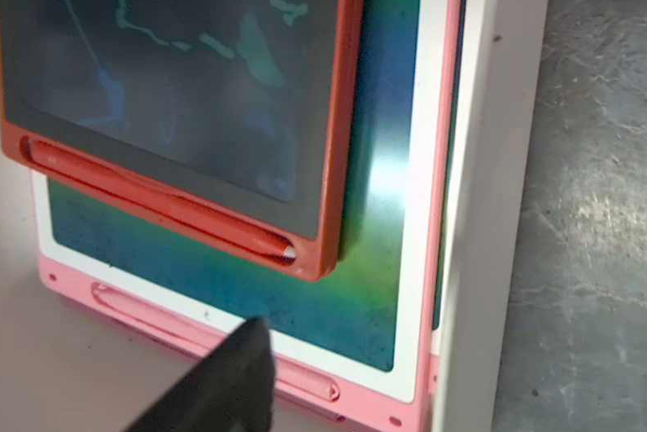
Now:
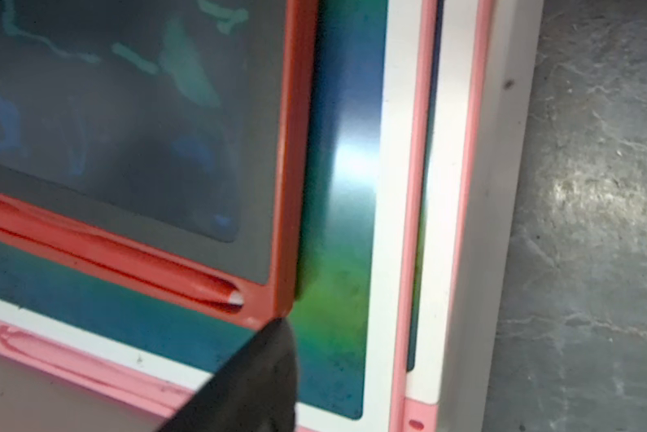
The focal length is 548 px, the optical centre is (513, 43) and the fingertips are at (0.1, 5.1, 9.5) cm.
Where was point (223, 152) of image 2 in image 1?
[284, 124]
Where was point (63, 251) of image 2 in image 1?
[151, 210]
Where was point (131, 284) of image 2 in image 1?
[205, 240]
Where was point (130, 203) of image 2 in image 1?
[208, 168]
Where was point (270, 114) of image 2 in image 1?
[323, 91]
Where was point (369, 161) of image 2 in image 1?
[402, 140]
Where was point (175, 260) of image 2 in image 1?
[242, 218]
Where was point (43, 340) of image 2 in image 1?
[128, 295]
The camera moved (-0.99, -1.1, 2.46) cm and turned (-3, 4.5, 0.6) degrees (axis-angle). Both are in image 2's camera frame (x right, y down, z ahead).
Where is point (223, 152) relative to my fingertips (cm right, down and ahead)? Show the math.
In image 1: (284, 124)
Lens distortion: small
Corrected for the turn = (284, 124) rotated by (3, -4.5, -0.6) degrees = (234, 100)
Disparity in y = 100 - 152 = -52 px
Pixels from centre = 100 - 43 = 57 px
Depth = (focal length × move down - pixels from centre × move ahead) / disparity = (548 × (-1.1) - 57 × 2.46) / (-52) = (-602.8 - 140.22) / (-52) = -743.02 / (-52) = 14.3 cm
Right of the camera = (x - centre x) × depth / focal length = (223 - 513) × 14.3 / 548 = -7.6 cm
Down from the camera = (y - centre y) × depth / focal length = (152 - 43) × 14.3 / 548 = 2.8 cm
Offset = (right, down, depth) - fingertips = (-7.6, 2.8, 14.3) - (0.1, 5.1, 9.5) = (-7.7, -2.3, 4.8) cm
Between the fingers? no
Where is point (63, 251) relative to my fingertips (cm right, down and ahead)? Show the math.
In image 1: (151, 210)
Lens distortion: small
Corrected for the turn = (151, 210) rotated by (3, -4.5, -0.6) degrees = (94, 192)
Disparity in y = 192 - 251 = -59 px
Pixels from centre = 192 - 43 = 149 px
Depth = (focal length × move down - pixels from centre × move ahead) / disparity = (548 × (-1.1) - 149 × 2.46) / (-59) = (-602.8 - 366.54) / (-59) = -969.34 / (-59) = 16.4 cm
Right of the camera ≈ -13.5 cm
Down from the camera ≈ 5.8 cm
Offset = (right, down, depth) - fingertips = (-13.5, 5.8, 16.4) - (0.1, 5.1, 9.5) = (-13.6, 0.7, 6.9) cm
Between the fingers? no
